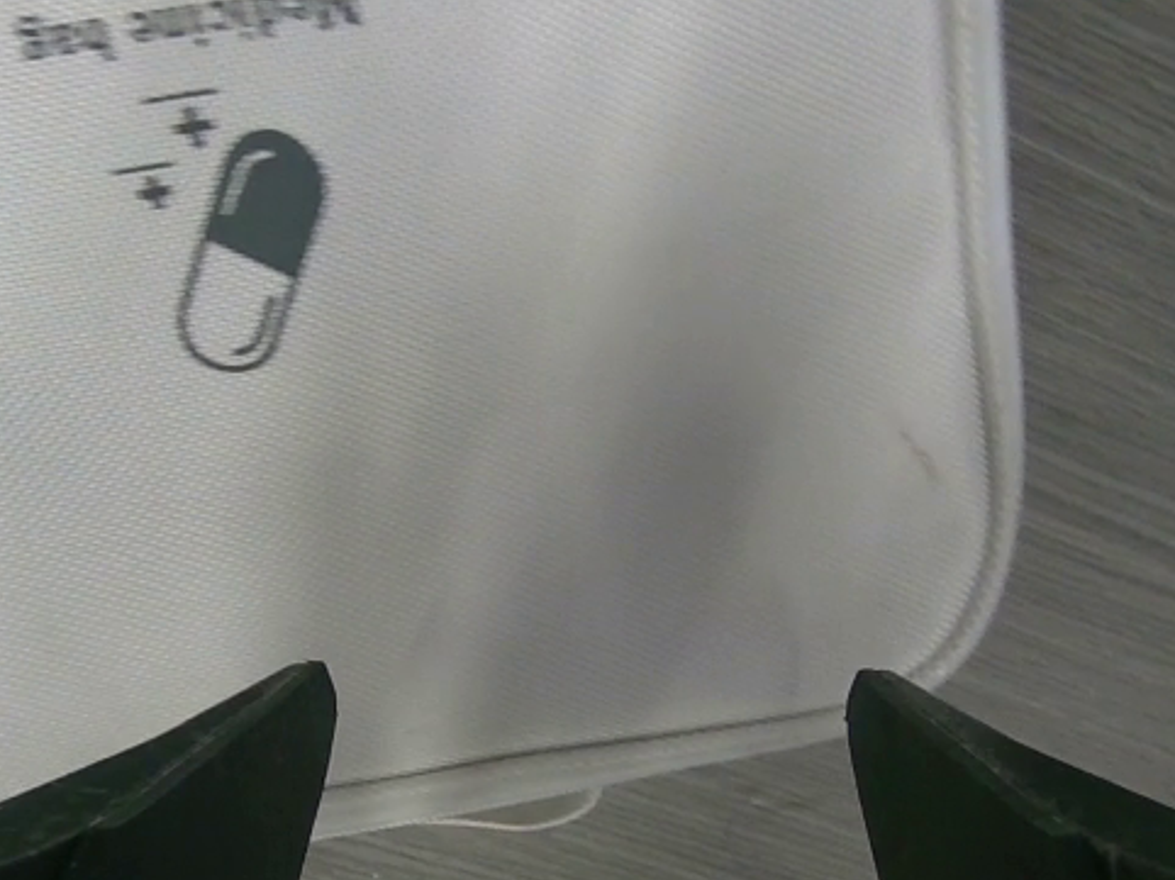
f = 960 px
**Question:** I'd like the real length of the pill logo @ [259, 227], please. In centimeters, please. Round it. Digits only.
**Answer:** 4

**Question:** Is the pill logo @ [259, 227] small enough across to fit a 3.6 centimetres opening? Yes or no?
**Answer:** yes

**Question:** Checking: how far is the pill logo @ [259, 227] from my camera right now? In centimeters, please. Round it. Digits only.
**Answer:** 16

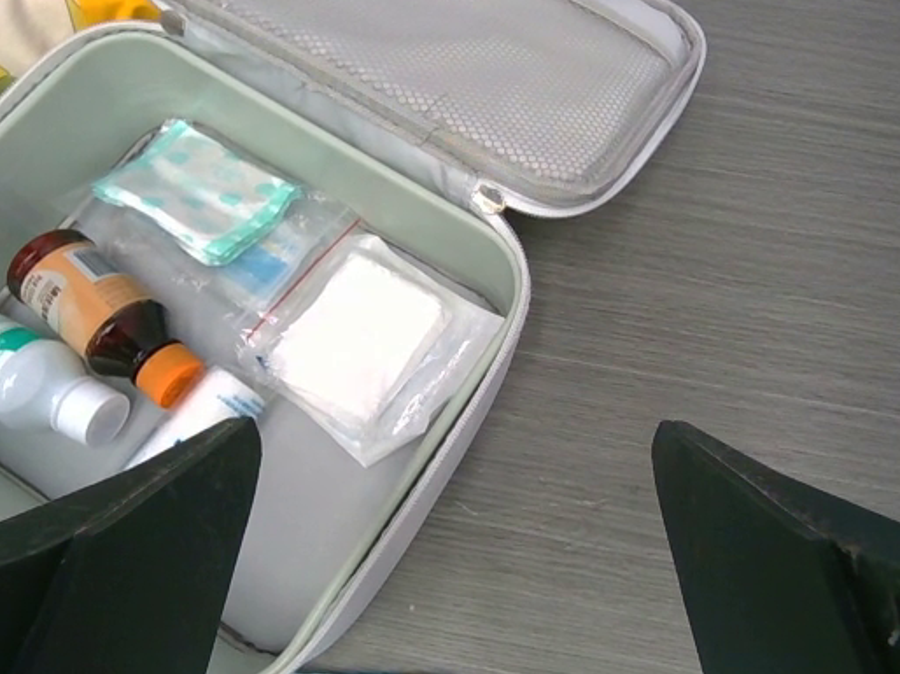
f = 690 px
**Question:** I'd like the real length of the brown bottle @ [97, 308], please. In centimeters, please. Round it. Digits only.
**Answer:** 11

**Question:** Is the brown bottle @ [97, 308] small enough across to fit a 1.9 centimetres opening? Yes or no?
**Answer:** no

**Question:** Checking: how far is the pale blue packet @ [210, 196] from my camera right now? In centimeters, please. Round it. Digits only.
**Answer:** 36

